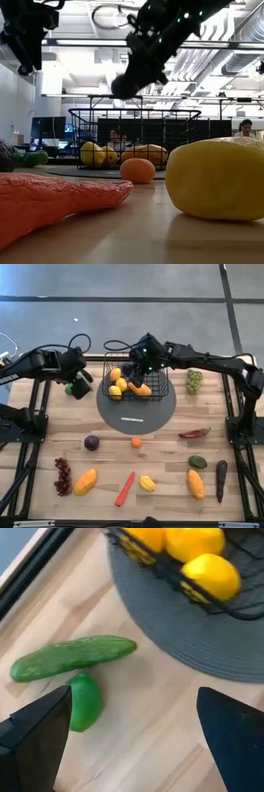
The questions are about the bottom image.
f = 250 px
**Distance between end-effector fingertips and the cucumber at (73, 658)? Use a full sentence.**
The cucumber at (73, 658) lies roughly 202mm from the fingertips.

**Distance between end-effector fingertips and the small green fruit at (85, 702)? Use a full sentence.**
The small green fruit at (85, 702) lies roughly 190mm from the fingertips.

